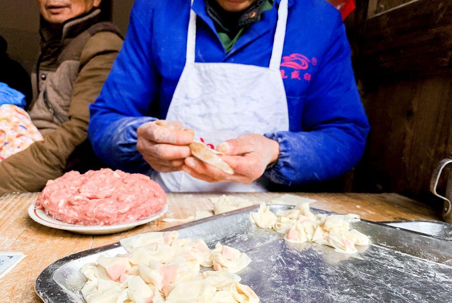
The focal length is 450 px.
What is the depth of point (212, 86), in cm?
103.1
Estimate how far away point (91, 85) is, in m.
1.197
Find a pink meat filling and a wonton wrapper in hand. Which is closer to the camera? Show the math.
Pink meat filling: at (101, 197), depth ≈ 73.9 cm
Wonton wrapper in hand: at (209, 156), depth ≈ 82.6 cm
Compare the depths: 73.9 < 82.6
Closer: pink meat filling
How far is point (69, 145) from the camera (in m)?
1.173
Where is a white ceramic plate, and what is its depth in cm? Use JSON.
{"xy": [90, 229], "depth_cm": 70.4}
